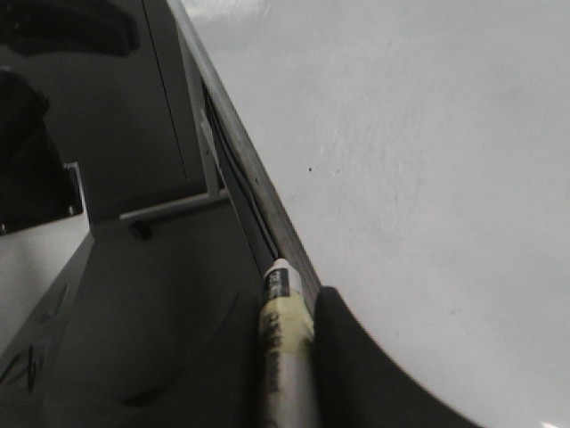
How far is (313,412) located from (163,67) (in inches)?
41.36

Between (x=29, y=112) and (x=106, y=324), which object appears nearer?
(x=29, y=112)

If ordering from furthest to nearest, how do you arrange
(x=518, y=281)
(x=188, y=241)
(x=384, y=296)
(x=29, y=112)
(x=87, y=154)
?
(x=188, y=241), (x=87, y=154), (x=29, y=112), (x=384, y=296), (x=518, y=281)

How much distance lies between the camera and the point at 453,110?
29.8 cm

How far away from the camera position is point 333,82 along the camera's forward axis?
375 millimetres

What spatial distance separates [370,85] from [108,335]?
1168 mm

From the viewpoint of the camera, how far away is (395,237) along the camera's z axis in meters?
0.30

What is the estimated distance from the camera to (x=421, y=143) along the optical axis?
12.09 inches

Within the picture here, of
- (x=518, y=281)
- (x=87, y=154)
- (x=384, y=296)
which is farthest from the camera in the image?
(x=87, y=154)

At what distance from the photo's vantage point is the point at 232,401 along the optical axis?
6.6 centimetres

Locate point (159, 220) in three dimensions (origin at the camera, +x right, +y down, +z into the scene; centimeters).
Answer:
(-42.2, 5.2, 143.1)

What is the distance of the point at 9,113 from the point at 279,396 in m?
0.43

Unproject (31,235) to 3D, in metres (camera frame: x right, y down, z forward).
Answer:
(-0.277, 0.033, 0.475)

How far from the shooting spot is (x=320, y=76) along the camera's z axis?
15.24 inches

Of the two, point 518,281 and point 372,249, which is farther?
point 372,249

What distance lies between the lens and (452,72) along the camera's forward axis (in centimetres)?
30.5

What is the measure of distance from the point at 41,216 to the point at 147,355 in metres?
0.84

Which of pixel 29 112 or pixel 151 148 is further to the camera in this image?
pixel 151 148

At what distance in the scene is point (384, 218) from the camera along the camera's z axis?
309 mm

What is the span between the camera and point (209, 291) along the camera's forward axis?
126.7cm

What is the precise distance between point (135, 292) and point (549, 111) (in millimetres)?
1259

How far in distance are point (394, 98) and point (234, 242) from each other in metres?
1.05

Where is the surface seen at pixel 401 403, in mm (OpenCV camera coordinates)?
(17, 29, 65)
